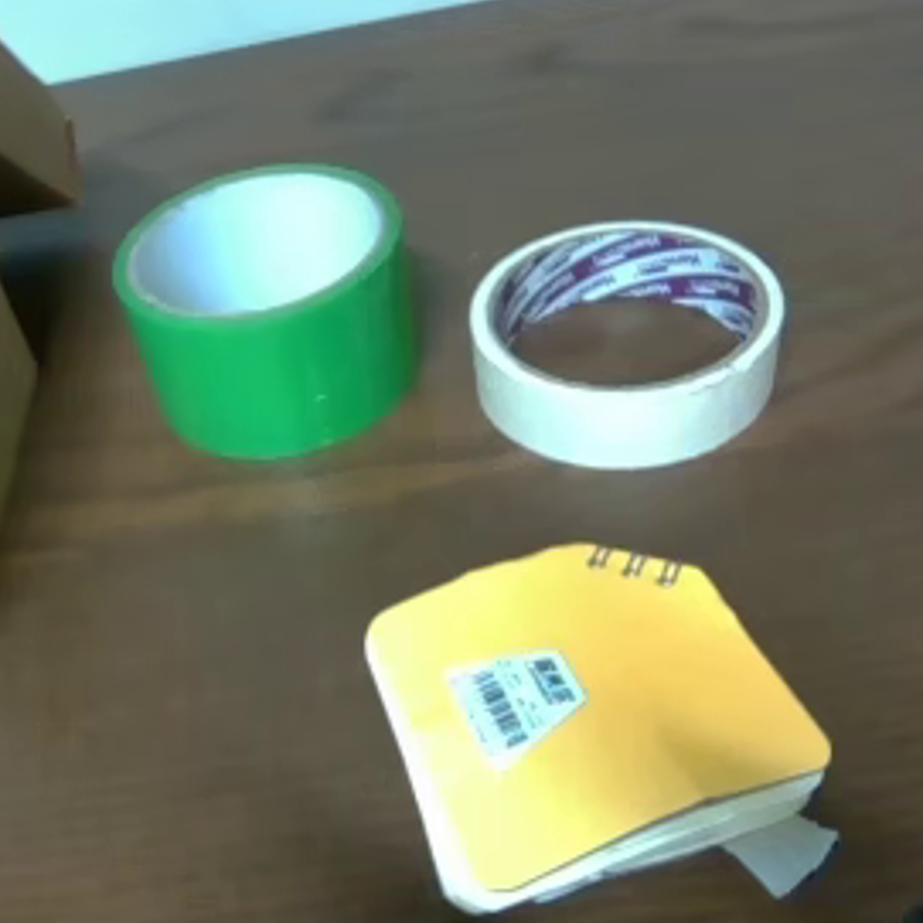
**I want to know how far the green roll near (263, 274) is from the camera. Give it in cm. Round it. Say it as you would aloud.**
thirty-seven centimetres

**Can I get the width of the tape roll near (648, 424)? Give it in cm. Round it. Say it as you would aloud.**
eight centimetres

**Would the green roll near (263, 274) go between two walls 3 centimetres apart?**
nope

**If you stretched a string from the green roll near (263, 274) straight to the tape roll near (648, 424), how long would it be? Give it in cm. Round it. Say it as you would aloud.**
fourteen centimetres

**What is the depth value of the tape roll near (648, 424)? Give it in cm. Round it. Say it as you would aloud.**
thirty centimetres

